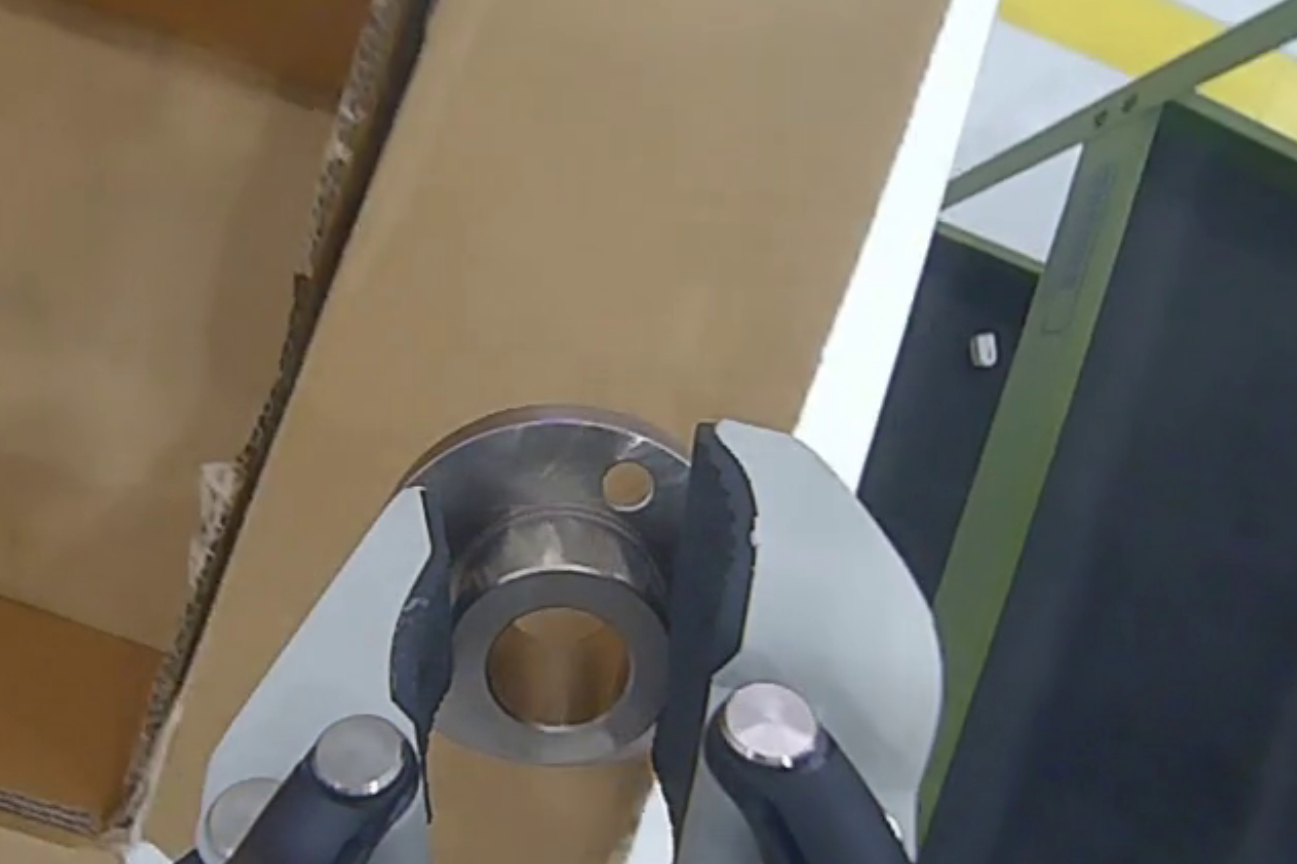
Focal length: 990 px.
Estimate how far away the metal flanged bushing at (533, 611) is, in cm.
13.7
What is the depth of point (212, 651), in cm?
23.0
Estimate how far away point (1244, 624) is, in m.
0.650
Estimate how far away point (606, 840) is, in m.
0.161
